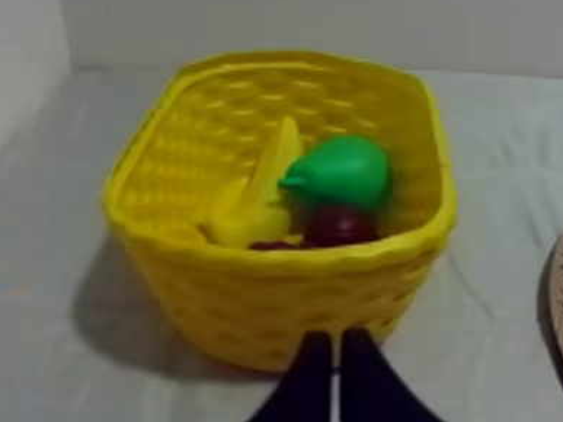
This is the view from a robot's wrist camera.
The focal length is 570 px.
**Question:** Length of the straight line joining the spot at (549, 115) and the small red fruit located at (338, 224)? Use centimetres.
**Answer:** Approximately 32.9 cm.

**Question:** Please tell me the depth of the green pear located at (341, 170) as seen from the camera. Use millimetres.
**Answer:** Somewhere near 374 mm.

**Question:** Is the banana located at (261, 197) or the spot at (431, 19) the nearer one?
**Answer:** The banana located at (261, 197) sits closer.

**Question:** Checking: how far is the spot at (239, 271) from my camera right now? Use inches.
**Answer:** The spot at (239, 271) sits about 9.6 in away.

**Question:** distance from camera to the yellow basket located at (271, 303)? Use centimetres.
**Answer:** The depth is 25.7 cm.

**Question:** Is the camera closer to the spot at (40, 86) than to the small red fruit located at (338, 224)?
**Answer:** no

